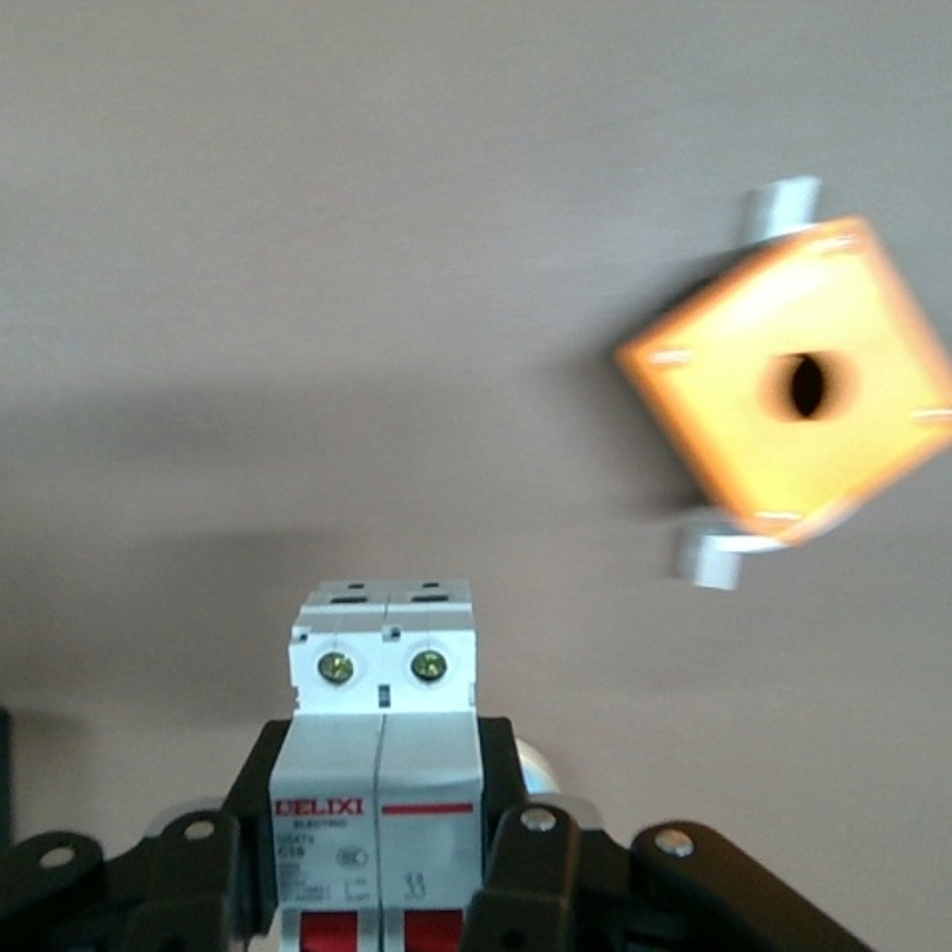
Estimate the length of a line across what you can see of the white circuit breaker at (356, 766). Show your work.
True span ≈ 3.5 cm
Edge pixels: (276, 766), (480, 766)
Span in pixels = 480 - 276 = 204 px
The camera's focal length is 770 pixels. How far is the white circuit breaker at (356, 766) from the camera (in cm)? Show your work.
Depth = focal length × true span / span in pixels = 770 × 3.5 / 204 = 13.2 cm
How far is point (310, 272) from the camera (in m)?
0.293
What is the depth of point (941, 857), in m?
0.331
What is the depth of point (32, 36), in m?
0.280
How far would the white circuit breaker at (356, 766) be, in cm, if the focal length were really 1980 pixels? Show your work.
Depth = focal length × true span / span in pixels = 1980 × 3.5 / 204 = 34.0 cm
